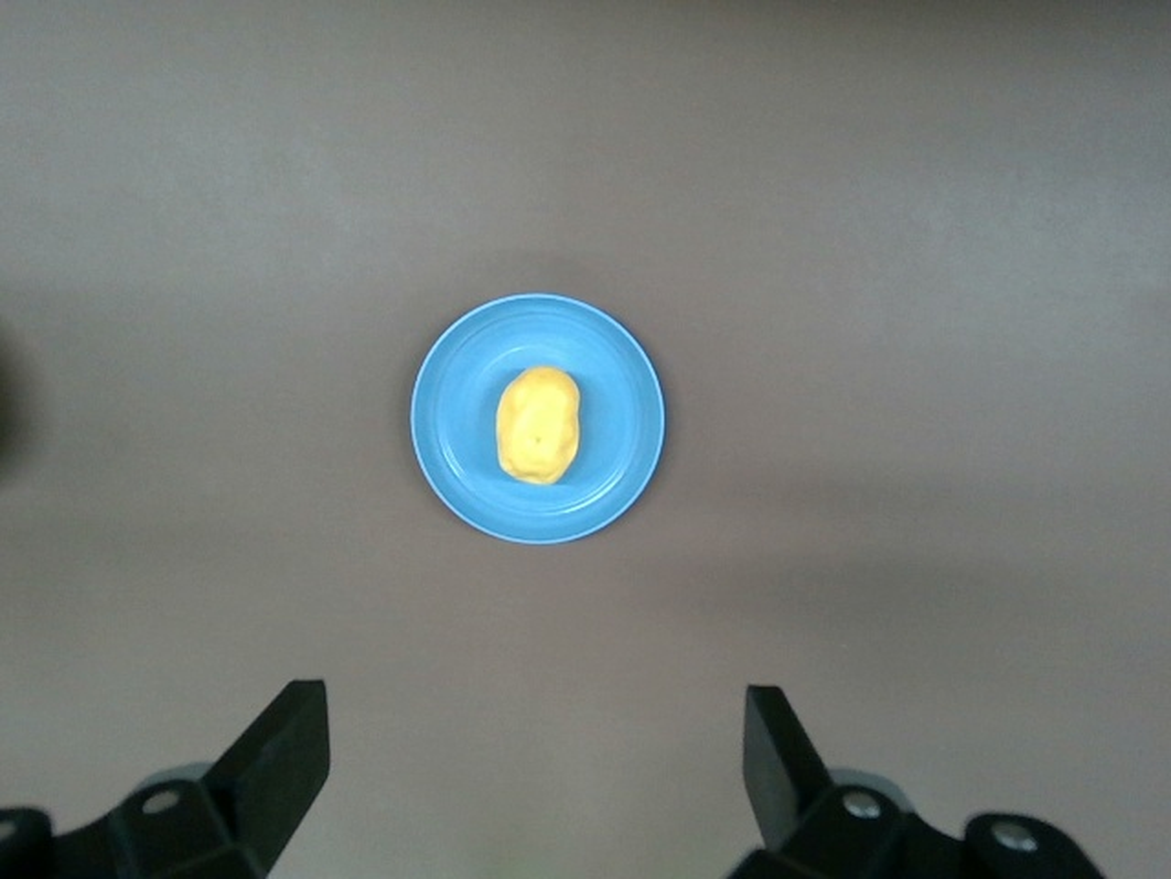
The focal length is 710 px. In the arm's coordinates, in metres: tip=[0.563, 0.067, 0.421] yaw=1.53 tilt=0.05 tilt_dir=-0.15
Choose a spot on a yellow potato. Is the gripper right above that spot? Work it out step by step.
Yellow potato: at (538, 429)
Spot straight below the gripper: (573, 440)
Gap right in the image ≈ -0.025 m
Gap up in the image ≈ 0.010 m
Image right, in the arm's axes = (cos(yaw), sin(yaw)) = (cos(1.53), sin(1.53)) = (0.041, 0.999)
Image up, in the arm's axes = (-sin(yaw), cos(yaw)) = (-0.999, 0.041)
Move = gap right × image right + gap up × image up = -0.025 × (0.041, 0.999) + 0.010 × (-0.999, 0.041) = (-0.011, -0.025) m
Goal = tip + move = (0.563, 0.067) + (-0.011, -0.025) = (0.552, 0.042) m
Length of the move = √((-0.011)² + (-0.025)²) = 0.027 m
Lined up (within 0.02 m)? 0.027 ≥ 0.02, so no
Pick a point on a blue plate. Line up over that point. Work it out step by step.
Blue plate: at (515, 334)
Spot straight below the gripper: (573, 440)
Gap right in the image ≈ -0.045 m
Gap up in the image ≈ 0.079 m
Image right, in the arm's axes = (cos(yaw), sin(yaw)) = (cos(1.53), sin(1.53)) = (0.041, 0.999)
Image up, in the arm's axes = (-sin(yaw), cos(yaw)) = (-0.999, 0.041)
Move = gap right × image right + gap up × image up = -0.045 × (0.041, 0.999) + 0.079 × (-0.999, 0.041) = (-0.081, -0.042) m
Goal = tip + move = (0.563, 0.067) + (-0.081, -0.042) = (0.482, 0.025) m
Length of the move = √((-0.081)² + (-0.042)²) = 0.091 m
Lined up before the move (within 0.02 m)? 0.091 ≥ 0.02, so no
